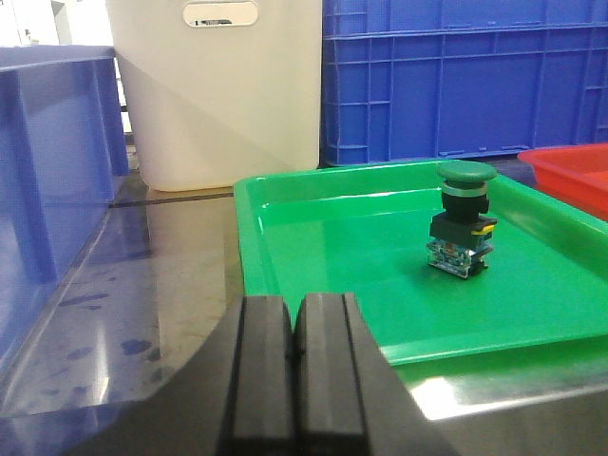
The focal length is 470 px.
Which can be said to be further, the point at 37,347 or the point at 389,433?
the point at 37,347

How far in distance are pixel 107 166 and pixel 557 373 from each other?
0.44m

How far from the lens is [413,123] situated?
60.1 cm

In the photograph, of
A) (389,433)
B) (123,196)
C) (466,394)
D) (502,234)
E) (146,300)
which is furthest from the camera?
(123,196)

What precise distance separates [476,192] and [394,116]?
0.30 metres

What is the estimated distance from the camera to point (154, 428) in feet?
0.22

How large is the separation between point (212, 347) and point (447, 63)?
0.57 metres

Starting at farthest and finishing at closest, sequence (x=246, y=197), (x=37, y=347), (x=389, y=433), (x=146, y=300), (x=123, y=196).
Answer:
(x=123, y=196) → (x=246, y=197) → (x=146, y=300) → (x=37, y=347) → (x=389, y=433)

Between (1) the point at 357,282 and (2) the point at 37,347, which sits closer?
(2) the point at 37,347

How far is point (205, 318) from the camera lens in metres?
0.30

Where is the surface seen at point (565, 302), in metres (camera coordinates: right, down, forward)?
(0.170, 0.059, 0.293)

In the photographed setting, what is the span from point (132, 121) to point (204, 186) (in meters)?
0.11

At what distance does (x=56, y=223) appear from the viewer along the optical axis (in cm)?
35.3

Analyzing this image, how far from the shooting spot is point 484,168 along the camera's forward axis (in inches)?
12.27

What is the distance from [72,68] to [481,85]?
47.0 cm

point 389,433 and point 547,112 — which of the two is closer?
point 389,433

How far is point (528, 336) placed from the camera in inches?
8.57

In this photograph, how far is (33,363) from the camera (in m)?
0.26

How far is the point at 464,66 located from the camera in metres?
0.58

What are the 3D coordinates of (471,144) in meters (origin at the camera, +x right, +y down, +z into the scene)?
(0.239, -0.083, 0.623)

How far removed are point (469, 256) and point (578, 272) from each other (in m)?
0.08

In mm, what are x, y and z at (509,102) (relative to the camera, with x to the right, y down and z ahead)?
(282, -137, 610)

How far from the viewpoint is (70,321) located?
0.30 metres
